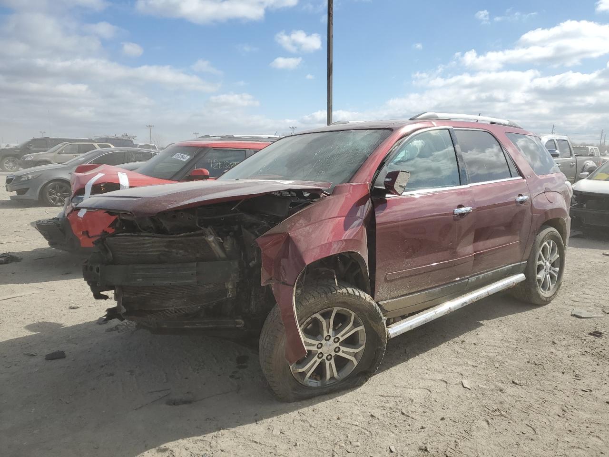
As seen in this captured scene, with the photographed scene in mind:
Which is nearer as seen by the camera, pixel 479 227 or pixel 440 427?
pixel 440 427

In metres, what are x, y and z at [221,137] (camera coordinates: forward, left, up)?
(7.92, 1.51, 1.65)

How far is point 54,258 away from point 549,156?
6.97 meters

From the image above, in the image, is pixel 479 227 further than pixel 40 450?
Yes

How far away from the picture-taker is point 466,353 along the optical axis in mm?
3611

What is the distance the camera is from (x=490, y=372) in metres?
3.29

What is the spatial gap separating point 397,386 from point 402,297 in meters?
0.63

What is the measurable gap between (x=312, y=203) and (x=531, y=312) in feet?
10.3

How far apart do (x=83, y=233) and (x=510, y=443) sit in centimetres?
502

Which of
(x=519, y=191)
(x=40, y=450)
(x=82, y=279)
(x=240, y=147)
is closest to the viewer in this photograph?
(x=40, y=450)

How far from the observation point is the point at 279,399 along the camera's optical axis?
285 centimetres

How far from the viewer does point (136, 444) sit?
245 centimetres

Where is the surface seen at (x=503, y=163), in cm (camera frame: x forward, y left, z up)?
(423, -193, 63)

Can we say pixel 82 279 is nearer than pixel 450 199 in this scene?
No

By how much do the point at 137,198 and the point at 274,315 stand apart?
1.22m

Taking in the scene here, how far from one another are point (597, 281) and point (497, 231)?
2.75 metres

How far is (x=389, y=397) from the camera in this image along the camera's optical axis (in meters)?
2.94

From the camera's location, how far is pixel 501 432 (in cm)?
256

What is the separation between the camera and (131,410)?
9.22ft

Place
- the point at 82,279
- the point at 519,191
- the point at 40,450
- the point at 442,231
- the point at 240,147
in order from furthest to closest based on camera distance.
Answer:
1. the point at 240,147
2. the point at 82,279
3. the point at 519,191
4. the point at 442,231
5. the point at 40,450

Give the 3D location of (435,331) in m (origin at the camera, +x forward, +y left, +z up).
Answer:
(4.11, -1.23, -0.97)

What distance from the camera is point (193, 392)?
9.94 feet

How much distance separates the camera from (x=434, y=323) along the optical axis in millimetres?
4312
